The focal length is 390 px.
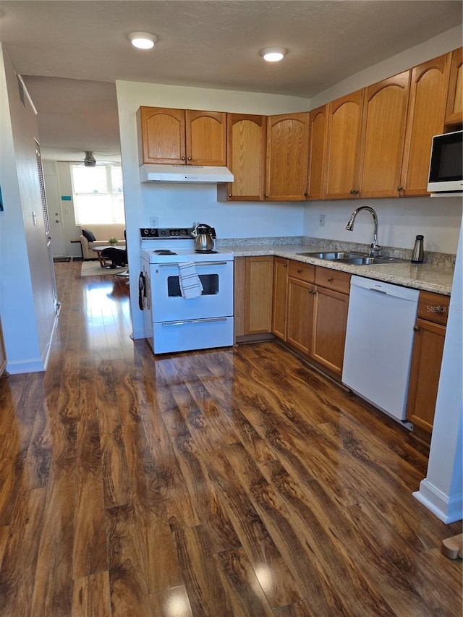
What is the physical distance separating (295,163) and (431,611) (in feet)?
11.2

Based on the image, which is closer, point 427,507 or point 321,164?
point 427,507

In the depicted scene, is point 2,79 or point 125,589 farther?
point 2,79

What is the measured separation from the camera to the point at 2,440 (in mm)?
2254

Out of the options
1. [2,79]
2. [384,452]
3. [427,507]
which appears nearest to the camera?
[427,507]

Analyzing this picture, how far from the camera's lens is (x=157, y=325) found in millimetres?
3463

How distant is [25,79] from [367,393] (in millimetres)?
3962

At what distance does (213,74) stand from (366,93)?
1.32 metres

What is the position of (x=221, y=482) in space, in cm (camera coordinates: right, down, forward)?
(-5, 85, 189)

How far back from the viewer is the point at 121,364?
11.0ft

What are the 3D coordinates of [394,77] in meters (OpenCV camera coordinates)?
(1.07, -1.52, 2.55)

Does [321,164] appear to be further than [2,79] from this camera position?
Yes

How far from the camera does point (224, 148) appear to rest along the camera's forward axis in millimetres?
3635

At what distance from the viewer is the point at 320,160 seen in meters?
3.44

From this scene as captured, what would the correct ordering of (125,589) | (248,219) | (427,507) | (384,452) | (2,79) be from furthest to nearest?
1. (248,219)
2. (2,79)
3. (384,452)
4. (427,507)
5. (125,589)

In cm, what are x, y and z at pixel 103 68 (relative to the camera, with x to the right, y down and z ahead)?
(-104, -196, 317)

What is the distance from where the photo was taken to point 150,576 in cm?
141

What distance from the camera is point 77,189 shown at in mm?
9930

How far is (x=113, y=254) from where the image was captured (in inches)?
320

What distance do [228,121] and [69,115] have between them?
8.58ft

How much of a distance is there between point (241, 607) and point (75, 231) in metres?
10.1

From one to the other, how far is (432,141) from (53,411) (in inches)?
112

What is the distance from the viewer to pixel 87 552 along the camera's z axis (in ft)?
4.94
